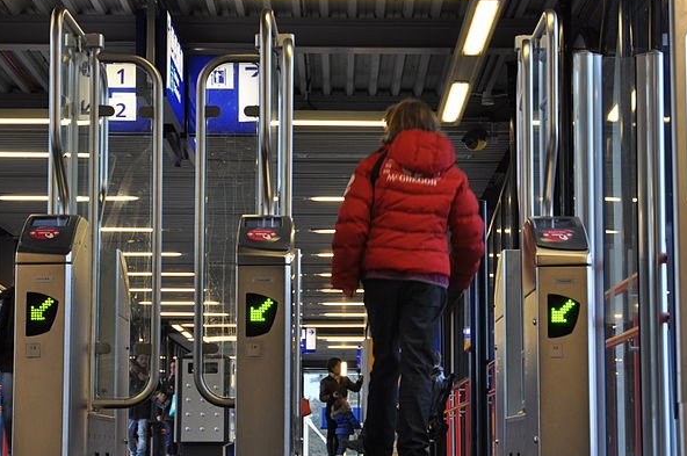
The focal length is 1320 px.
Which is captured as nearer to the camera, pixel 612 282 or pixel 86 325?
pixel 86 325

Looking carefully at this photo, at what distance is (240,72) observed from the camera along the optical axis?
1081 cm

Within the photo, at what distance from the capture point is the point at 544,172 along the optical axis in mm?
6620

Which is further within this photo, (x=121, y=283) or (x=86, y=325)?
(x=121, y=283)

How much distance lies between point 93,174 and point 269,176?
1755mm

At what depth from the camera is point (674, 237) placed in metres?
5.25

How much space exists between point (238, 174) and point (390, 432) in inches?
137

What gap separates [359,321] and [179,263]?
43.4 feet

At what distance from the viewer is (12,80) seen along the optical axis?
14.9 meters

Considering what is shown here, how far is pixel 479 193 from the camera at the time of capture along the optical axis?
2065cm

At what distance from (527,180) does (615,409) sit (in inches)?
56.2

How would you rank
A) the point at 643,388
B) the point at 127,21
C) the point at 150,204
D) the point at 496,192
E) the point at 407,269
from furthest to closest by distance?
the point at 496,192, the point at 127,21, the point at 150,204, the point at 643,388, the point at 407,269

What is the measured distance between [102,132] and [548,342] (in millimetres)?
3724

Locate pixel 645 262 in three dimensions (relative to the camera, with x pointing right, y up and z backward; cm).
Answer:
(166, -19, -724)

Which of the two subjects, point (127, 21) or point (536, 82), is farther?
point (127, 21)

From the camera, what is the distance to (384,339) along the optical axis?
20.2 ft

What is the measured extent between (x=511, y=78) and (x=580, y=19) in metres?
1.97

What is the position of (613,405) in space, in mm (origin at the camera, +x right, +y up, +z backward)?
(1559, -1026, -7596)

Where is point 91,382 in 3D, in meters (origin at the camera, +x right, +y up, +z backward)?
(-1.28, -0.79, -6.70)

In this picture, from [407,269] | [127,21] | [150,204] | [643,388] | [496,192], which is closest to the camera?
[407,269]

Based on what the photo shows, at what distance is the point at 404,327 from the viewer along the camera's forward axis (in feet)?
20.0

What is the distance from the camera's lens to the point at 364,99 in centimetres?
1559

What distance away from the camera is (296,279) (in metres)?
6.20
